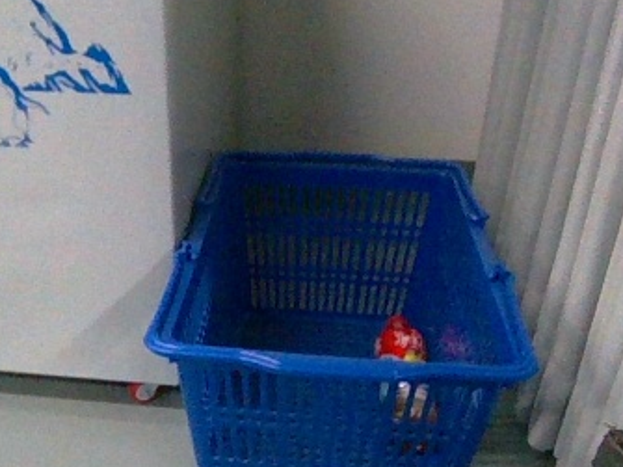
<question>How far does the red-topped drink seen at (x=402, y=341) lie from the point of view of this shot?</question>
<answer>~92.1 centimeters.</answer>
<question>Tell me how far into the scene point (x=211, y=220) sits, measured from the camera.</question>
<answer>~82.6 centimeters.</answer>
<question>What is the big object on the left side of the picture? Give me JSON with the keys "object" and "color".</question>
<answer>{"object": "large white box-like unit with blue markings", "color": "white"}</answer>
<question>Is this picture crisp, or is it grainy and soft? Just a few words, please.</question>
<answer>Grainy and a bit soft</answer>
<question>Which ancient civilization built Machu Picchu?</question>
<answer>Machu Picchu was built by the Inca civilization.</answer>
<question>How far away from the viewer does point (x=108, y=84) sit?</question>
<answer>~69.6 centimeters.</answer>
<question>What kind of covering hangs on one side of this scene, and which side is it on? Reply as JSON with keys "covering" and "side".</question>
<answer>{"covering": "curtain", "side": "right"}</answer>
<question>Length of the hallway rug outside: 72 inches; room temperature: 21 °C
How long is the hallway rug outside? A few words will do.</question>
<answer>72 inches</answer>
<question>How far into the scene is point (x=265, y=382), counting from the camera?</question>
<answer>~67.3 centimeters.</answer>
